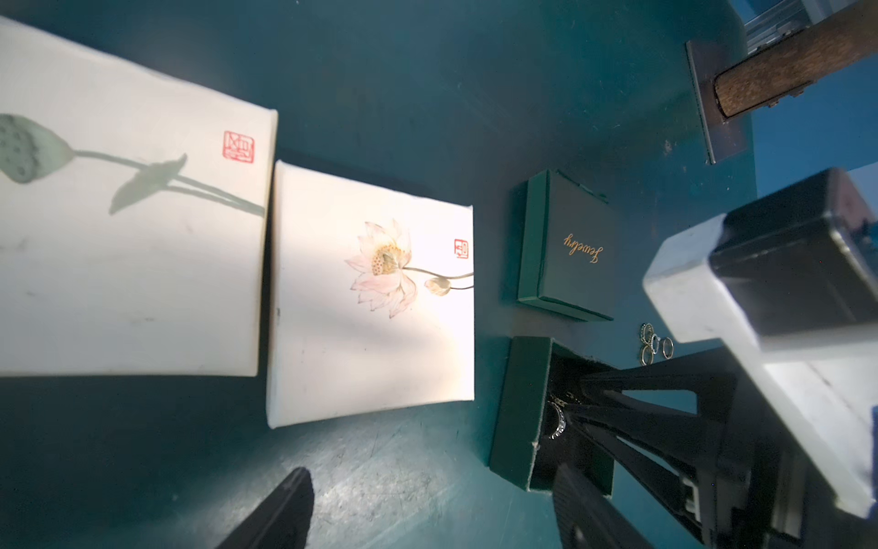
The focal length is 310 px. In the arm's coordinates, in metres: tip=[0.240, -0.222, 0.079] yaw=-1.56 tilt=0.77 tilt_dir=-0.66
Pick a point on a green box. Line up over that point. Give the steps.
Green box: at (568, 248)
Where the gripper would land: (364, 413)
Gap right in the image ≈ 0.129 m
Gap up in the image ≈ 0.088 m
Image right, in the arm's axes = (cos(yaw), sin(yaw)) = (cos(-1.56), sin(-1.56)) = (0.011, -1.000)
Image up, in the arm's axes = (-sin(yaw), cos(yaw)) = (1.000, 0.011)
Move = gap right * image right + gap up * image up = 0.129 * (0.011, -1.000) + 0.088 * (1.000, 0.011) = (0.089, -0.128) m
New position = tip + move = (0.240, -0.222) + (0.089, -0.128) = (0.329, -0.350) m
Length of the move = sqrt(0.089^2 + (-0.128)^2) = 0.156 m
Lined up already (within 0.02 m)? 0.156 >= 0.02, so no
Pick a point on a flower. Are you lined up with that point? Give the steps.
Flower: at (382, 284)
Where the gripper would land: (364, 413)
Gap right in the image ≈ -0.006 m, after correcting for the viewing angle (in raw pixels, the point is right of the landing spot)
Gap up in the image ≈ 0.055 m
Image right, in the arm's axes = (cos(yaw), sin(yaw)) = (cos(-1.56), sin(-1.56)) = (0.011, -1.000)
Image up, in the arm's axes = (-sin(yaw), cos(yaw)) = (1.000, 0.011)
Move = gap right * image right + gap up * image up = -0.006 * (0.011, -1.000) + 0.055 * (1.000, 0.011) = (0.055, 0.007) m
New position = tip + move = (0.240, -0.222) + (0.055, 0.007) = (0.295, -0.215) m
Length of the move = sqrt(0.055^2 + 0.007^2) = 0.055 m
Lined up (within 0.02 m)? 0.055 >= 0.02, so no
